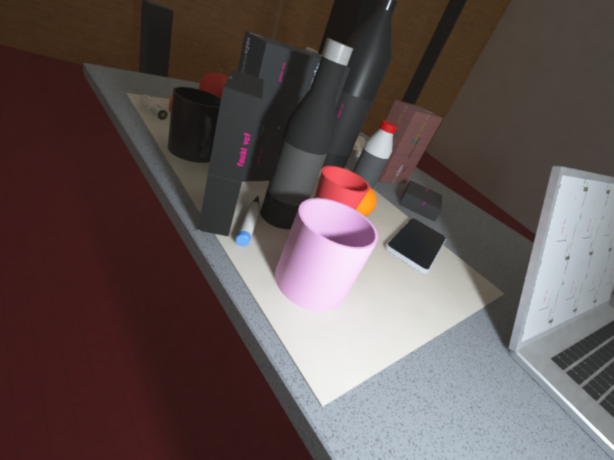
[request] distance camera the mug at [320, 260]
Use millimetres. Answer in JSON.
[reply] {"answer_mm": 300}
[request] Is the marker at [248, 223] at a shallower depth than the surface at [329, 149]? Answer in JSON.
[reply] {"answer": true}
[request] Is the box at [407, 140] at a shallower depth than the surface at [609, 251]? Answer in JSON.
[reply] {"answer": false}
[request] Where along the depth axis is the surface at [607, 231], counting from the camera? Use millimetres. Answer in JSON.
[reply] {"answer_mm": 474}
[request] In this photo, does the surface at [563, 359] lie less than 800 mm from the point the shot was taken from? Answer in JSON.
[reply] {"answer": true}
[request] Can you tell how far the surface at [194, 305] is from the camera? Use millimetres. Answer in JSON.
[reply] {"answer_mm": 1191}
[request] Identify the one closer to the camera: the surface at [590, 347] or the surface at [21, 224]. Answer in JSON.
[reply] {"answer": "surface at [590, 347]"}
